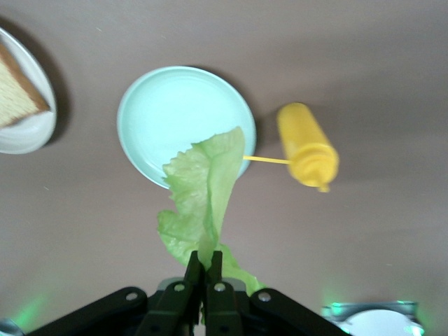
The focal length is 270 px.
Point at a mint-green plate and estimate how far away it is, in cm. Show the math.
Location: (164, 108)
Edges: (121, 144), (242, 97)
Size in pixels = √((242 - 121)² + (144 - 97)²) = 130 px
Real size ≈ 19.2 cm
Distance from the camera = focal length × real size / size in pixels = 270 × 19.2 / 130 = 39.9 cm
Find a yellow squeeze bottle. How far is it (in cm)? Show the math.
Location: (307, 143)
Edges: (288, 160), (325, 136)
Size in pixels = √((325 - 288)² + (160 - 136)²) = 44 px
Real size ≈ 4.6 cm
Distance from the camera = focal length × real size / size in pixels = 270 × 4.6 / 44 = 28.2 cm
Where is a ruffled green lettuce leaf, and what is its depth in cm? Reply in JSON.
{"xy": [208, 178], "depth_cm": 15.3}
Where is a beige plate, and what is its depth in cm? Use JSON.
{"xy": [31, 134], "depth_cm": 42.3}
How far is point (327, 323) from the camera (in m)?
0.094
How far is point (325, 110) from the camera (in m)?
0.380
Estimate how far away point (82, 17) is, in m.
0.345
